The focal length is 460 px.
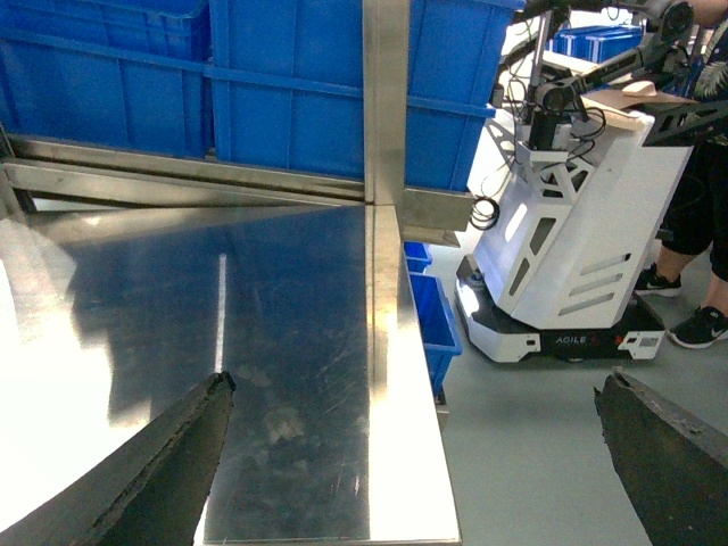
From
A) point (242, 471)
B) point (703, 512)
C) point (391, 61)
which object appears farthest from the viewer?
point (391, 61)

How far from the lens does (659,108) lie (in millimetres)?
1261

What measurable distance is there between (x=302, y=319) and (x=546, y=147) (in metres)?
0.93

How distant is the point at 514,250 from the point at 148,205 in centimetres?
112.8

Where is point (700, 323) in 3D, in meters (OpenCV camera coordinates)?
(1.213, 0.153, 1.652)

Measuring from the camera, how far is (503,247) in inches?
62.14

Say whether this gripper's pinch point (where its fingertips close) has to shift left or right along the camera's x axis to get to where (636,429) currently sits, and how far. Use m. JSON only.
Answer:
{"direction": "right", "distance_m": 0.041}

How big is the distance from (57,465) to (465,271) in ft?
5.34

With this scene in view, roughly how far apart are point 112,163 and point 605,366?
159.6 cm

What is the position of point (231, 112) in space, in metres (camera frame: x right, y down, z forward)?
(-0.232, -0.285, 0.757)

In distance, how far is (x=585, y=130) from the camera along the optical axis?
1.16 m

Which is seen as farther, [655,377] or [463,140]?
[655,377]

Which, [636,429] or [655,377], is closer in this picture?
[636,429]

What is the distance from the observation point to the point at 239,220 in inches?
27.66

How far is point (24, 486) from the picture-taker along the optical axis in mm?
309

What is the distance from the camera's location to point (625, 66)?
3.512 ft

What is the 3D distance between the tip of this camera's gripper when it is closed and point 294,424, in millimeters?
278

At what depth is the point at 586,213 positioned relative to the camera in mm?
1371

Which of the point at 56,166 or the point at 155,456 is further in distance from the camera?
the point at 56,166

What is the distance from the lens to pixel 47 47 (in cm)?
74.6

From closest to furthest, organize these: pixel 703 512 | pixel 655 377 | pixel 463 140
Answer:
pixel 703 512 → pixel 463 140 → pixel 655 377

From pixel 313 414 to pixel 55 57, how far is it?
78.3 centimetres

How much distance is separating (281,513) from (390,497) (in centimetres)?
7.2

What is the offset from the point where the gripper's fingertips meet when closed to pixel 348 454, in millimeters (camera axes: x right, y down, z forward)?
(-25, 103, 230)

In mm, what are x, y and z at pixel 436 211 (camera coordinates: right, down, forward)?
(119, -129, 819)

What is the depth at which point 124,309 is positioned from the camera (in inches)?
19.25

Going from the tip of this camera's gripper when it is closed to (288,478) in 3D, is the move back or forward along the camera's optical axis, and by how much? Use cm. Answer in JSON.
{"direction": "forward", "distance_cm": 21.3}
